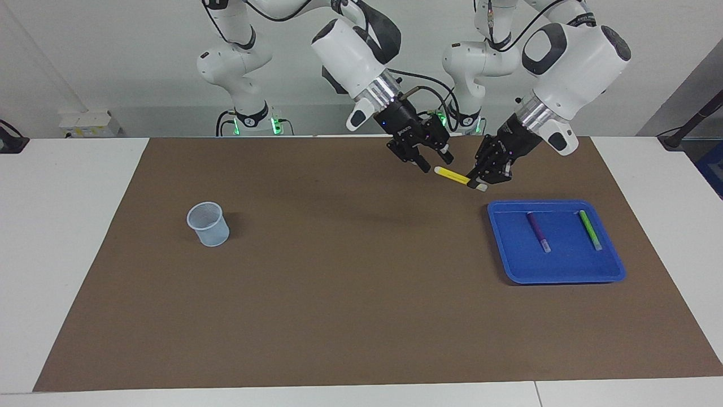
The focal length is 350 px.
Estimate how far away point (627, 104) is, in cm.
200.2
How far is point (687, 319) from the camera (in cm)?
88.6
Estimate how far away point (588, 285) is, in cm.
92.6
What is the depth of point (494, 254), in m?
0.971
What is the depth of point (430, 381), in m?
0.785
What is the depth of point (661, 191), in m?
1.131
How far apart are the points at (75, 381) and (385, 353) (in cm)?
70.0
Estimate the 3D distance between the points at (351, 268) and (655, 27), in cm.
185.0
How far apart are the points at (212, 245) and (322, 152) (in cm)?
46.4
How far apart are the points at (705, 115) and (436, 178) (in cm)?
92.9
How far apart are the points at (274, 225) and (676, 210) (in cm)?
124.8
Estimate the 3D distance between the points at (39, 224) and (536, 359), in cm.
139.3
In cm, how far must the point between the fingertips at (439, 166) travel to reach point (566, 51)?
29.4
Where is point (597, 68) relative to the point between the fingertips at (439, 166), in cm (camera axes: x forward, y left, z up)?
-20.1, -20.0, 13.0
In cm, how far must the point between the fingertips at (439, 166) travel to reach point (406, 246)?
32.6
